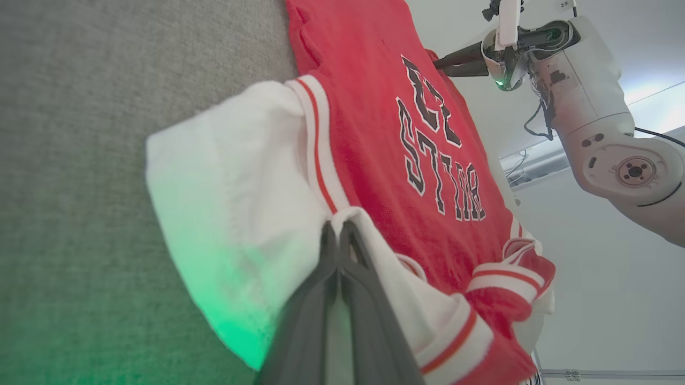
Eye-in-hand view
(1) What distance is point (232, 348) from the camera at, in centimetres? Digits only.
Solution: 8
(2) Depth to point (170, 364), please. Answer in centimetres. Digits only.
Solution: 7
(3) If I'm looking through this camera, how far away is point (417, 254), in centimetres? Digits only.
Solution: 15
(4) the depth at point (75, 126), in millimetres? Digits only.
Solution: 66
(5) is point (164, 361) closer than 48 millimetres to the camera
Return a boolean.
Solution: False
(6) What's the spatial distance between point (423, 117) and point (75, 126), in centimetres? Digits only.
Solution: 22
